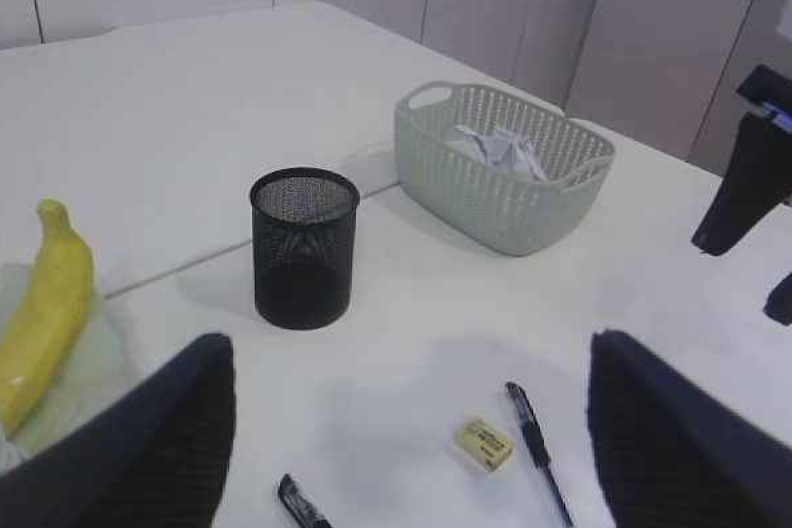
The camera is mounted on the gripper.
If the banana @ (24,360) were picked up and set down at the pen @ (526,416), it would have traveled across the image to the right.
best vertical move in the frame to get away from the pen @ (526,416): up
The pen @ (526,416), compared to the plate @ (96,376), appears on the right side in the image.
